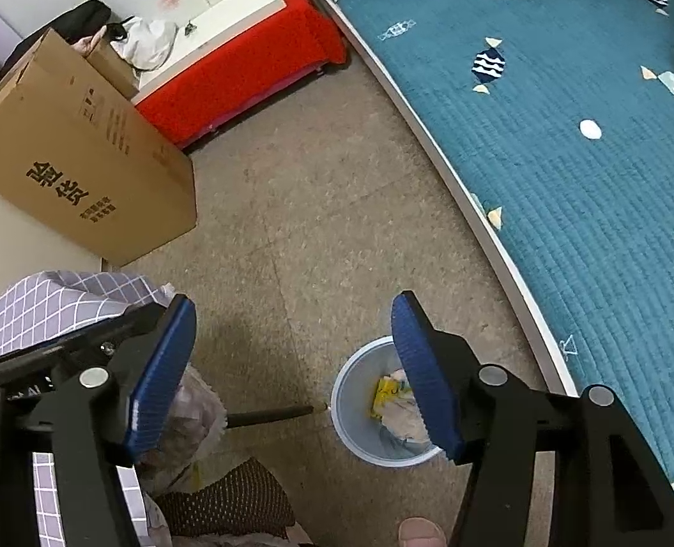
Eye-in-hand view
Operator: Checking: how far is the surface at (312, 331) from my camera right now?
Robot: 1071 mm
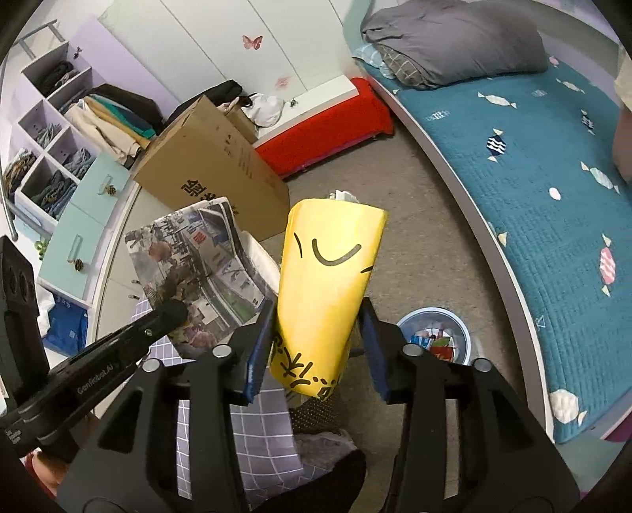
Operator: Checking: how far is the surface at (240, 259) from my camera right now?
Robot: 207 mm
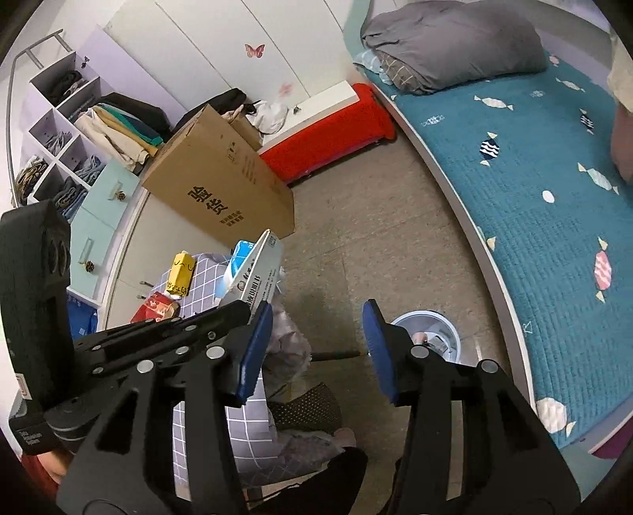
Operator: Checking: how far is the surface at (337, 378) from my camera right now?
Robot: 908 mm
